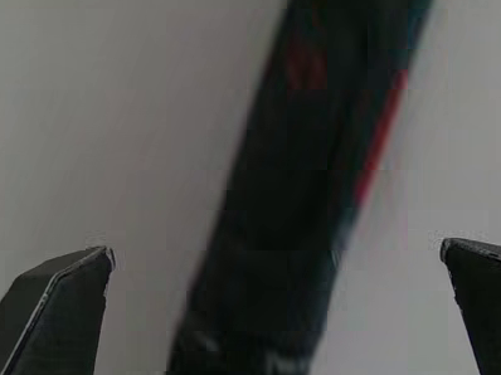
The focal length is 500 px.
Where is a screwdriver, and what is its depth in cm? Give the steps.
Position in the image: (326, 103)
Endpoints: (224, 201), (345, 242)
Span in pixels = √((345 − 224)² + (242 − 201)²) = 128 px
Physical span ≈ 3.4 cm
Distance from the camera = focal length × physical span ÷ span in pixels = 500 × 3.4 ÷ 128 = 13.3 cm
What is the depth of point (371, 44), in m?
0.121
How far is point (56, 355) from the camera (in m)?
0.072
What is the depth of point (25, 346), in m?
0.065
